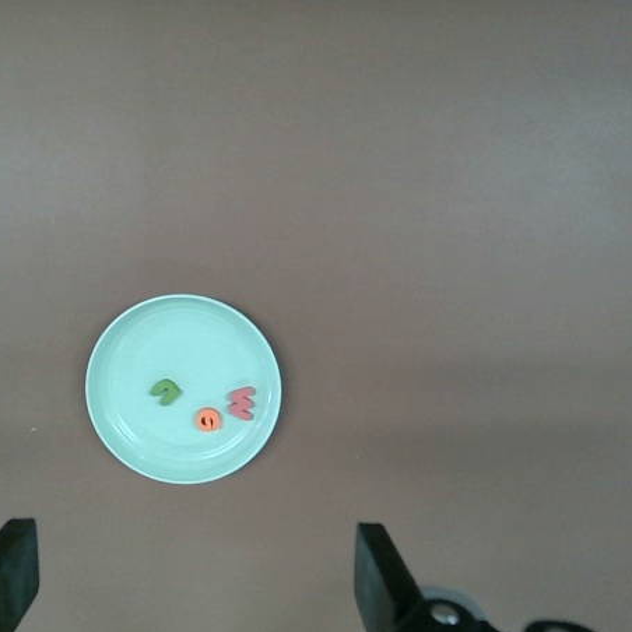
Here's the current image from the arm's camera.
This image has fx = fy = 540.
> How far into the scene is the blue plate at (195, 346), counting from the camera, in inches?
22.0in
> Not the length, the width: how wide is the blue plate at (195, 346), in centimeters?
19.9cm
